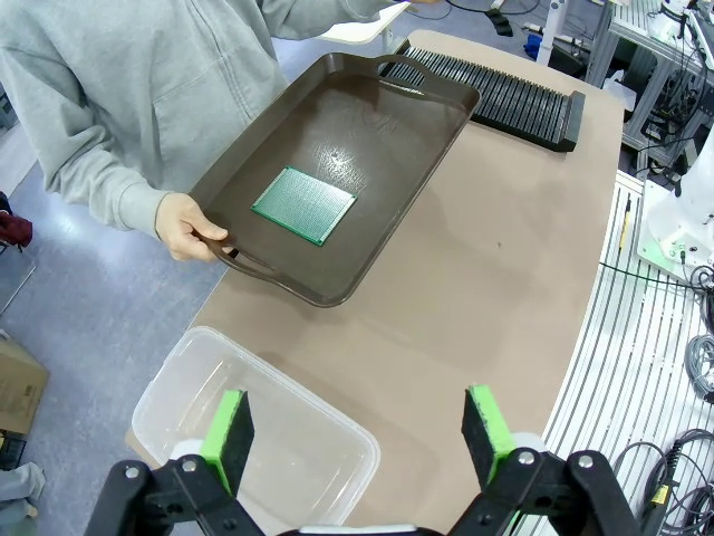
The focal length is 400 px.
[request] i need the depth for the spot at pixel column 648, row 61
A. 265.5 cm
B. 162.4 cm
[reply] B. 162.4 cm
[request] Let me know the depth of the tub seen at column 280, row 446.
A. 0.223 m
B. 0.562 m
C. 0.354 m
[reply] B. 0.562 m
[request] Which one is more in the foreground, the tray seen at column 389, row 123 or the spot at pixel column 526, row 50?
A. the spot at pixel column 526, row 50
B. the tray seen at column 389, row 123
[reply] B. the tray seen at column 389, row 123
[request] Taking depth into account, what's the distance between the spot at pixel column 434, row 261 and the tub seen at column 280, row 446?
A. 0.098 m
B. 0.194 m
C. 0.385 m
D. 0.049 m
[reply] C. 0.385 m
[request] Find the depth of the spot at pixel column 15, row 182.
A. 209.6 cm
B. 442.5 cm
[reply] A. 209.6 cm
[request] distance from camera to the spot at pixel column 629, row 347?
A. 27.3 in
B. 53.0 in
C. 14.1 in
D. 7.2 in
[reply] A. 27.3 in
